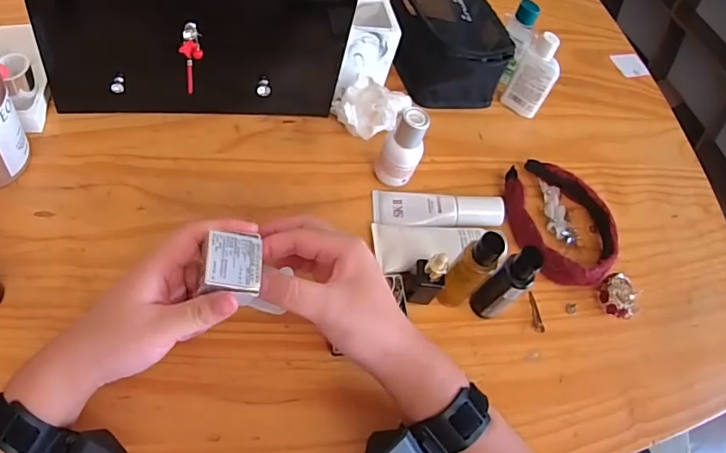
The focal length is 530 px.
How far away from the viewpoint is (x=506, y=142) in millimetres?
628

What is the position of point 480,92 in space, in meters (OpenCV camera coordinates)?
(0.149, -0.158, 0.625)

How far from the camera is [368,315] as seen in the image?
0.346 m

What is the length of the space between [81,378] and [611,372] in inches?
19.73

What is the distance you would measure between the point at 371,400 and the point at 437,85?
35.7 centimetres

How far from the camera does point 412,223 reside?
1.697 feet

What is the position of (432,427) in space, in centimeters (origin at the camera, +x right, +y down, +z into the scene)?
(5.6, 14.1, 35.8)

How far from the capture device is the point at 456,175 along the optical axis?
58.0 centimetres

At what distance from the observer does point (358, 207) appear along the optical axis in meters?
0.524

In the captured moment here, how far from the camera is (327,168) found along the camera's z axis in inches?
21.24

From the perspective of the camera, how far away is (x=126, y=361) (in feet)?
1.042

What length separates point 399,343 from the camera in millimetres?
350

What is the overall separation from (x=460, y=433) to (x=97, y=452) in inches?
9.77

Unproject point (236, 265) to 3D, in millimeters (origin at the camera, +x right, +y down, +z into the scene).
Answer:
(-81, 25, 332)

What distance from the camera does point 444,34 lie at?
0.555 meters
